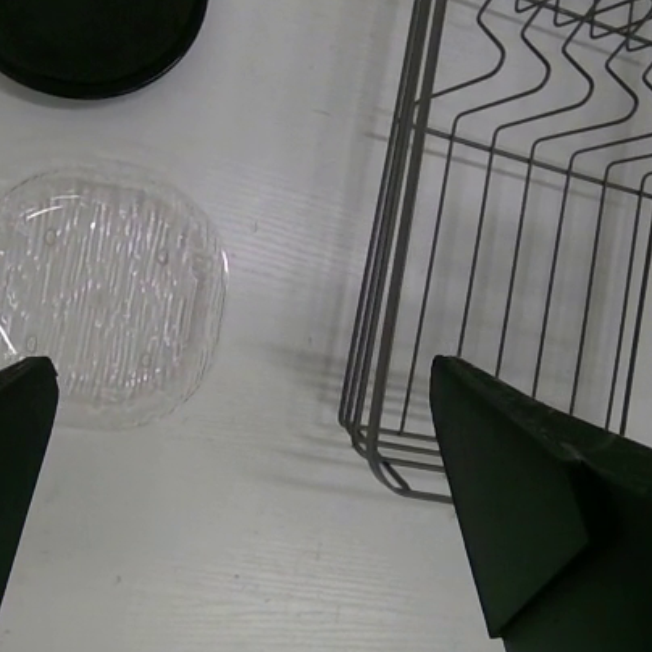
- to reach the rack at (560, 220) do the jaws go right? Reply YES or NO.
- YES
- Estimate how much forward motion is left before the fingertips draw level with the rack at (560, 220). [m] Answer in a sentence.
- Along where the gripper points, the separation between its tips and the rack at (560, 220) is 0.237 m.
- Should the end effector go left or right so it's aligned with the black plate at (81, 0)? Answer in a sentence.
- To grasp the black plate at (81, 0), the jaws have to slide left.
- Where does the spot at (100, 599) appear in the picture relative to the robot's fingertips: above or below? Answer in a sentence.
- In the picture, the spot at (100, 599) is below the robot's fingertips.
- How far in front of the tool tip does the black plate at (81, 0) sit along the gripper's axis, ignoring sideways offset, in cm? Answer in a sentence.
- The approach-axis offset between the TCP and the black plate at (81, 0) is 28.1 cm.
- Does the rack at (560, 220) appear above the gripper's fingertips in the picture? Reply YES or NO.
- YES.
